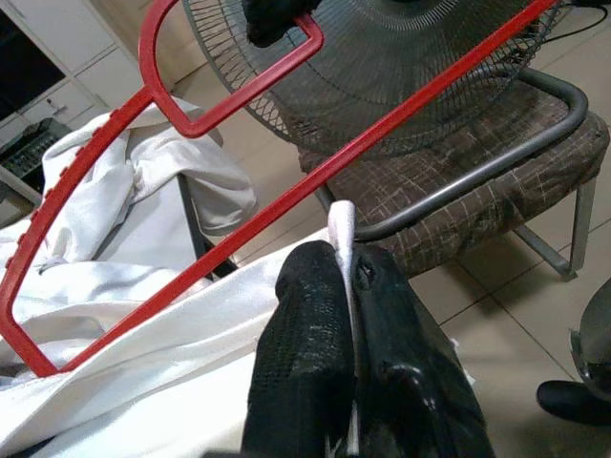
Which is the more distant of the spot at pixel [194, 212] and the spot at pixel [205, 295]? The spot at pixel [194, 212].
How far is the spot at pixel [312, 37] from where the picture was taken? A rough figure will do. 19 centimetres.
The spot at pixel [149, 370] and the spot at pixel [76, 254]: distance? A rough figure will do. 25 centimetres.
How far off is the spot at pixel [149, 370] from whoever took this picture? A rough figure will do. 12 centimetres.
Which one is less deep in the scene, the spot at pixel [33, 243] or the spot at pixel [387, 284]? The spot at pixel [387, 284].
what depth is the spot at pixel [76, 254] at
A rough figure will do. 32 centimetres.
